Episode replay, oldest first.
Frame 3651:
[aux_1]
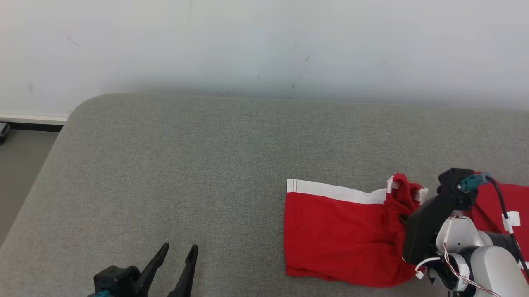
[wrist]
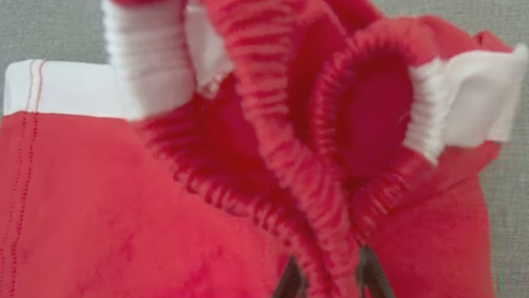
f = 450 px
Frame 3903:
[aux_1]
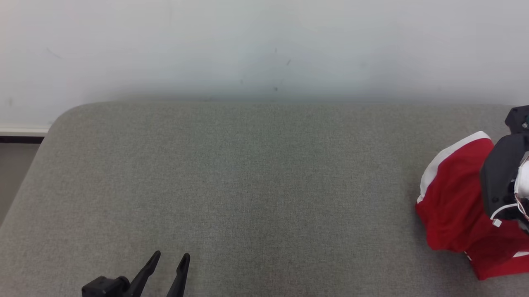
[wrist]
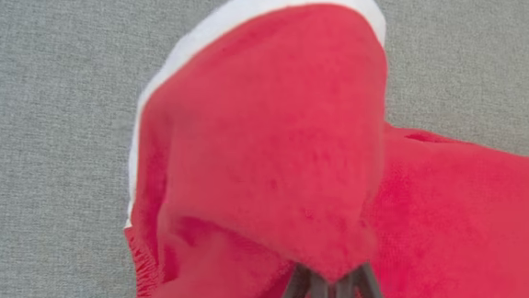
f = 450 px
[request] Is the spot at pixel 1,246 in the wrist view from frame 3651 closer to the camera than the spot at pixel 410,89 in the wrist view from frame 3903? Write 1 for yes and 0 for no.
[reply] 1
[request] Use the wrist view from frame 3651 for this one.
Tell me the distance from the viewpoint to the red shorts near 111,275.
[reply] 18.7 cm.
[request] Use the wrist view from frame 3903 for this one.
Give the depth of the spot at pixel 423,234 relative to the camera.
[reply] 24.0 cm.
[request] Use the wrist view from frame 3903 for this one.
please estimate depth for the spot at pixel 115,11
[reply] 28.9 cm.
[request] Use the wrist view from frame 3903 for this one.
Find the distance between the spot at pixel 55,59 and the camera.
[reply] 27.3 cm.
